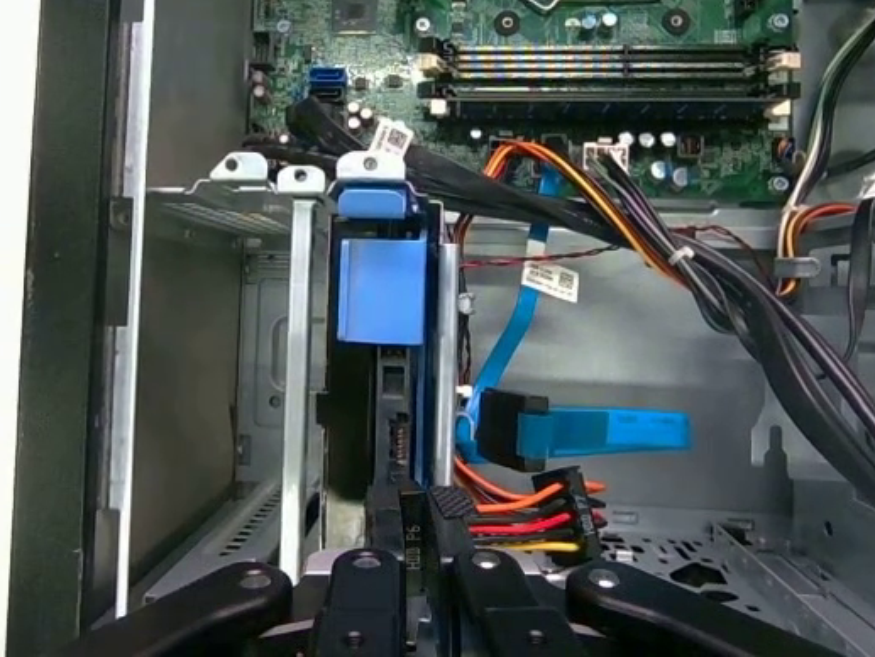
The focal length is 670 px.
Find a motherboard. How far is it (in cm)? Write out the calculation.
Pixel: (584, 0)
Opposite edges: (254, 24), (796, 24)
Size in pixels = 796 - 254 = 542 px
Real size ≈ 24.6 cm
Distance from the camera = focal length * real size / size in pixels = 670 * 24.6 / 542 = 30.4 cm
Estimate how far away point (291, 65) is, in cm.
31.9
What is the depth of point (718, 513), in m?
0.30
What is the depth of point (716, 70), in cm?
29.1
